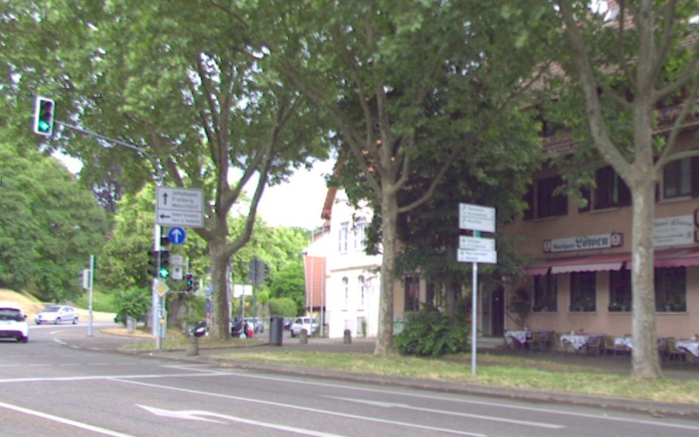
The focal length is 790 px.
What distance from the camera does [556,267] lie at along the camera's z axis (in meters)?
23.4

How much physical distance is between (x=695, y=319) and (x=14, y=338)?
25.5m

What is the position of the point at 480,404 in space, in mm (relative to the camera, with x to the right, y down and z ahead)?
(2126, 2952, 12613)

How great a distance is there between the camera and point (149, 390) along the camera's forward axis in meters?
14.1

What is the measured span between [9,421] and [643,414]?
341 inches

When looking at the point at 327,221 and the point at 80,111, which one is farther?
the point at 327,221

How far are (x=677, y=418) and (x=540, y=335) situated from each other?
13746 millimetres

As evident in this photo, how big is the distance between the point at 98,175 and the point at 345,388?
69.6ft

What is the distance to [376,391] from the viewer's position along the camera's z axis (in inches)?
589

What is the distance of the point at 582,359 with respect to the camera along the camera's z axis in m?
23.1

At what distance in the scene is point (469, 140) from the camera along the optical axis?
20888mm

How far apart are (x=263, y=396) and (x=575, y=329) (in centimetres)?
1471

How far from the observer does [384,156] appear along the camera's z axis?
2106 centimetres

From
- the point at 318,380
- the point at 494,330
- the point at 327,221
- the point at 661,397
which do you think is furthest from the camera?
the point at 327,221

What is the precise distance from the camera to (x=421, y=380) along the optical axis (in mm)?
15853

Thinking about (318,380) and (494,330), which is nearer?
(318,380)

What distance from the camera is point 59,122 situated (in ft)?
99.0

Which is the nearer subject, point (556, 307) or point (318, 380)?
point (318, 380)

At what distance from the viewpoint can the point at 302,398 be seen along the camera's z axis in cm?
1331

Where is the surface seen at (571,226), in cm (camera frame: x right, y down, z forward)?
(736, 22, 2561)

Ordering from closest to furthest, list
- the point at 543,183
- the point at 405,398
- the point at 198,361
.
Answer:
1. the point at 405,398
2. the point at 198,361
3. the point at 543,183

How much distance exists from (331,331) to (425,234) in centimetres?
3059

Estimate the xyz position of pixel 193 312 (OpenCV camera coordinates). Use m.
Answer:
(-13.10, 7.92, 70.28)
